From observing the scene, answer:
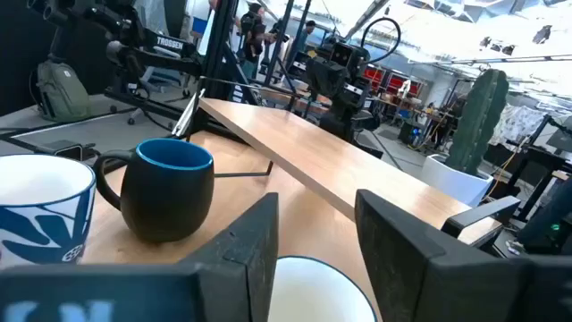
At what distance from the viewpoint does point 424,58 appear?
4.531 metres

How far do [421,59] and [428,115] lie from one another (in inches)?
35.45

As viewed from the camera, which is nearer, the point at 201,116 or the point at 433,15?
the point at 201,116

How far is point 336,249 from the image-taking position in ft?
1.459

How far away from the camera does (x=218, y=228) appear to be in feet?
1.343

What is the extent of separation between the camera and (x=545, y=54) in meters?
4.077

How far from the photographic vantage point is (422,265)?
0.063 metres

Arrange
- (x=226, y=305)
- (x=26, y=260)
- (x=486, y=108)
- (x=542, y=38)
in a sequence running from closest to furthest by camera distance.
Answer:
(x=226, y=305), (x=26, y=260), (x=486, y=108), (x=542, y=38)

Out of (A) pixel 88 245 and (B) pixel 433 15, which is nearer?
(A) pixel 88 245

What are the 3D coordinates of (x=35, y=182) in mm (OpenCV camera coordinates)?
(-210, 17, 241)

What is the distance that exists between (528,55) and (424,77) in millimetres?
1395

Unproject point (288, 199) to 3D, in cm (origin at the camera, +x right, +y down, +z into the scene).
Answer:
(0.7, 7.3, 55.3)

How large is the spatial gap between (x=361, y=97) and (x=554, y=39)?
17.145ft

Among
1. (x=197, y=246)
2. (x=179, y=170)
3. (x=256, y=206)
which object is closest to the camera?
(x=256, y=206)

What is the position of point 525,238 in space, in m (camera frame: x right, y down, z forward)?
(2.401, 0.763, 2.850)

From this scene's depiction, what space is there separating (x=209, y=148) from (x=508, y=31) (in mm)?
5286

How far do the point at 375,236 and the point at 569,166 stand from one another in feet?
12.724

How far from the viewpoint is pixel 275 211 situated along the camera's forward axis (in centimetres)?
9.1

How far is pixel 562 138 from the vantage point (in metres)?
2.989

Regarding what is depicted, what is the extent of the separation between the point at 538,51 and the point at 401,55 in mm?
1846

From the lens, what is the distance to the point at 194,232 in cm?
38.5

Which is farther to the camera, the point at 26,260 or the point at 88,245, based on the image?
the point at 88,245

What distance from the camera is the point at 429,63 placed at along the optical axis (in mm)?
4539
